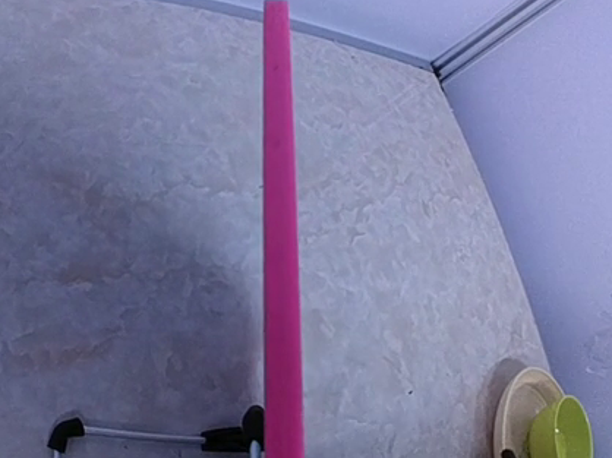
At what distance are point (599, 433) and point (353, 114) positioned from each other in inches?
23.56

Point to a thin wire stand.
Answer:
(151,435)

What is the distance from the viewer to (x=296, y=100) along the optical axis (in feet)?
1.737

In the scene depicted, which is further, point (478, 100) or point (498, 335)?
point (478, 100)

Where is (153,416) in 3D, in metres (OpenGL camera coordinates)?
(-0.097, -0.118, -0.303)

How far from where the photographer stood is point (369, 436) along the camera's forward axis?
408 mm

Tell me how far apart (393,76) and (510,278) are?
12.52 inches

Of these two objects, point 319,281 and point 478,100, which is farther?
point 478,100

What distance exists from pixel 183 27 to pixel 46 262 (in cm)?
28.0

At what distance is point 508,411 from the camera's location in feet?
1.734

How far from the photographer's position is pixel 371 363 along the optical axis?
0.441 metres

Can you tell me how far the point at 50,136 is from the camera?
1.105 ft

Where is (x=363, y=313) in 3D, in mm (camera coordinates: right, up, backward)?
(52, -76, -460)

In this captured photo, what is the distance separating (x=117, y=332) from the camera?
0.313 metres

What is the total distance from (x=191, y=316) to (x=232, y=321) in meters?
0.033

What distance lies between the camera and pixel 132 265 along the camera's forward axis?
0.339 m

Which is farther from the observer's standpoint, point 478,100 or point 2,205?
point 478,100

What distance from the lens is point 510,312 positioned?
0.635 metres
